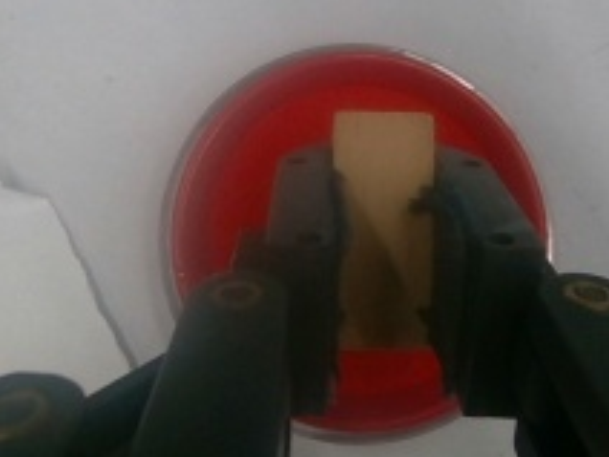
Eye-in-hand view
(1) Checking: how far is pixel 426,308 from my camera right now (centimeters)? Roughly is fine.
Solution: Roughly 9 centimeters.
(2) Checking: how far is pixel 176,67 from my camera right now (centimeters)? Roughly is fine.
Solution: Roughly 14 centimeters.
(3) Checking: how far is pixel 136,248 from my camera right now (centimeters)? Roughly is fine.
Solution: Roughly 14 centimeters.
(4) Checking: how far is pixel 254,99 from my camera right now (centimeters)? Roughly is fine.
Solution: Roughly 12 centimeters.
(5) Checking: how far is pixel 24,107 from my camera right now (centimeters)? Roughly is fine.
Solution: Roughly 14 centimeters.
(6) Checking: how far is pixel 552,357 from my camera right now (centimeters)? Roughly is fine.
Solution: Roughly 7 centimeters.
